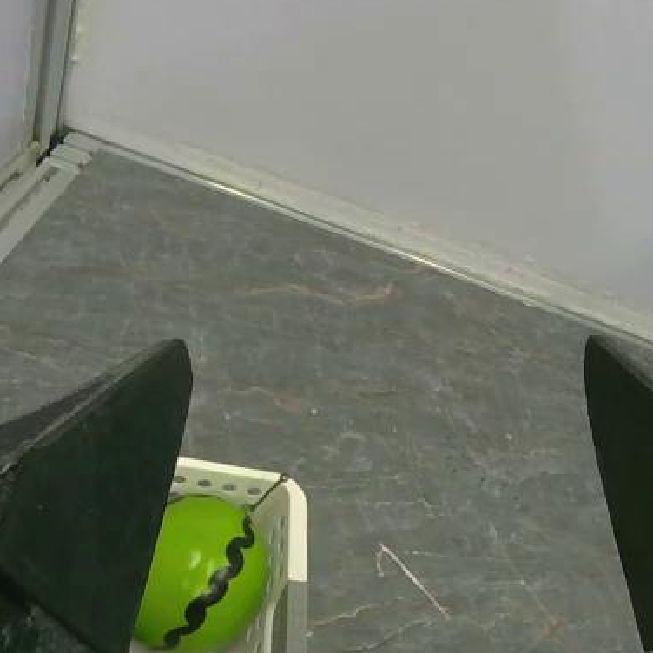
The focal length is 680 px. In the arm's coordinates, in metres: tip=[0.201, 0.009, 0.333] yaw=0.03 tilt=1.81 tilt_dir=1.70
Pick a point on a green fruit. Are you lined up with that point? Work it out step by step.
Green fruit: at (200, 570)
Spot straight below the gripper: below the image
Error right in the image ≈ -0.004 m
Error up in the image ≈ 0.078 m
Image right, in the arm's axes = (cos(yaw), sin(yaw)) = (cos(0.03), sin(0.03)) = (1.000, 0.030)
Image up, in the arm's axes = (-sin(yaw), cos(yaw)) = (-0.030, 1.000)
Move = error right × image right + error up × image up = -0.004 × (1.000, 0.030) + 0.078 × (-0.030, 1.000) = (-0.006, 0.078) m
New position = tip + move = (0.201, 0.009) + (-0.006, 0.078) = (0.195, 0.087) m
Length of the move = √((-0.006)² + 0.078²) = 0.078 m
Lined up (within 0.02 m)? 0.078 ≥ 0.02, so no
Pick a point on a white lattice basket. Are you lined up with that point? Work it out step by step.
White lattice basket: at (271, 497)
Spot straight below the gripper: below the image
Error right in the image ≈ 0.028 m
Error up in the image ≈ 0.135 m
Image right, in the arm's axes = (cos(yaw), sin(yaw)) = (cos(0.03), sin(0.03)) = (1.000, 0.030)
Image up, in the arm's axes = (-sin(yaw), cos(yaw)) = (-0.030, 1.000)
Move = error right × image right + error up × image up = 0.028 × (1.000, 0.030) + 0.135 × (-0.030, 1.000) = (0.024, 0.136) m
New position = tip + move = (0.201, 0.009) + (0.024, 0.136) = (0.225, 0.145) m
Length of the move = √(0.024² + 0.136²) = 0.138 m
Lined up (within 0.02 m)? 0.138 ≥ 0.02, so no
